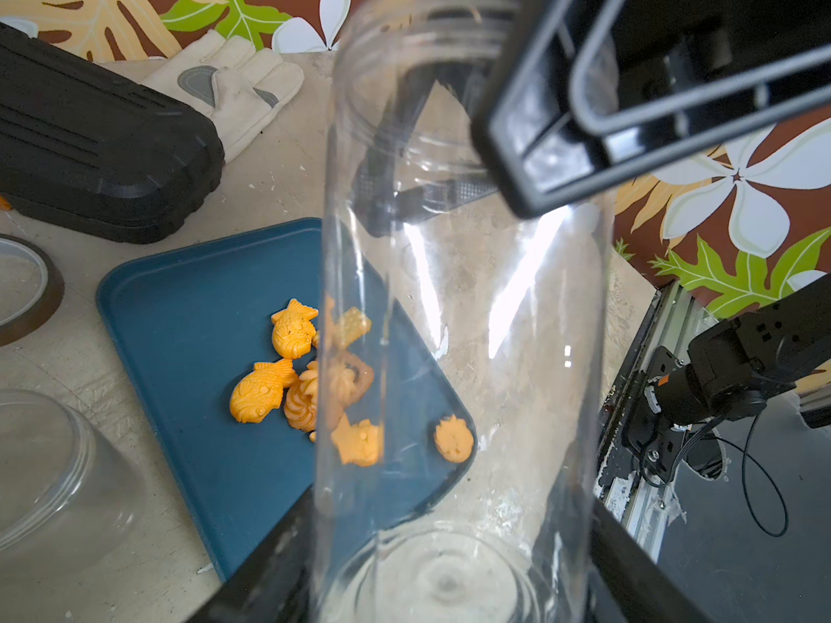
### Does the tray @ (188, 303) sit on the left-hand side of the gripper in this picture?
yes

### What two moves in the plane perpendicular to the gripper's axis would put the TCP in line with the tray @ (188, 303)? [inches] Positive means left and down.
(+9.1, +1.9)

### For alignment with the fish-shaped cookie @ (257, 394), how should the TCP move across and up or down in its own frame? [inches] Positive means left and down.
(+6.0, +3.8)

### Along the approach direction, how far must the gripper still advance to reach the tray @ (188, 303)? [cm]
21.7

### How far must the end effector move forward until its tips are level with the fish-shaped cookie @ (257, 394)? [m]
0.158

